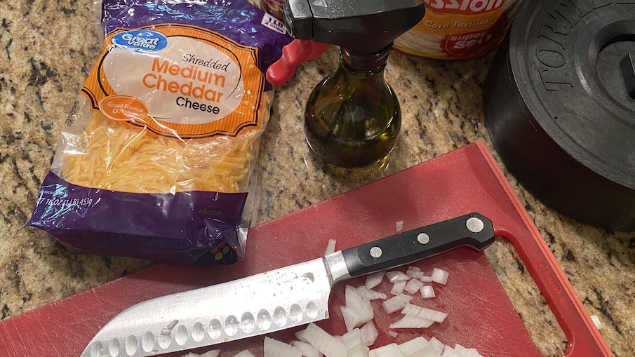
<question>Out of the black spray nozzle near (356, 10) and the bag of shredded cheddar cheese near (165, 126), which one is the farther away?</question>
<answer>the bag of shredded cheddar cheese</answer>
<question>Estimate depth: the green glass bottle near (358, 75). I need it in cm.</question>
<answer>52.5 cm</answer>
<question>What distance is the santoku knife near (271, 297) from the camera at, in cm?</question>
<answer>54.9 cm</answer>
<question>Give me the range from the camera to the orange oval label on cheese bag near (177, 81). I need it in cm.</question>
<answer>58.5 cm</answer>
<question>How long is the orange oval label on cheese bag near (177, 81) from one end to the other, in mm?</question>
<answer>133 mm</answer>
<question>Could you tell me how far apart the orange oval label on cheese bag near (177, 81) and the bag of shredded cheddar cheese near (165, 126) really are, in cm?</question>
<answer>3.7 cm</answer>
